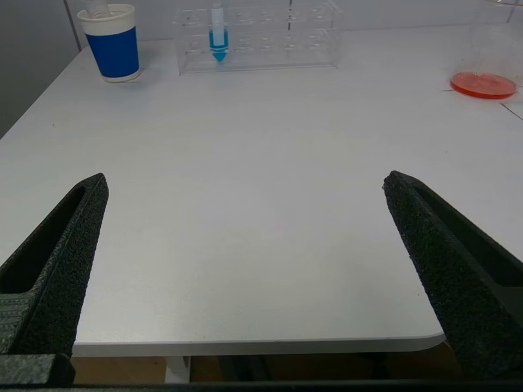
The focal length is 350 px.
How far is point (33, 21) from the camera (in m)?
0.72
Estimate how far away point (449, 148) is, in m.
0.35
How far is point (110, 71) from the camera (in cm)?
51.3
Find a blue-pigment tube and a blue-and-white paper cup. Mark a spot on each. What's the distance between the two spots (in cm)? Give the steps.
Blue-pigment tube: at (218, 33), depth ~ 51.0 cm
Blue-and-white paper cup: at (112, 42), depth ~ 48.0 cm
Gap across the image ~ 14.7 cm
Depth gap = 51.0 - 48.0 = 3.0 cm
Distance = sqrt(gap across the image**2 + depth gap**2) = sqrt(14.7**2 + 3.0**2) = 15.0 cm
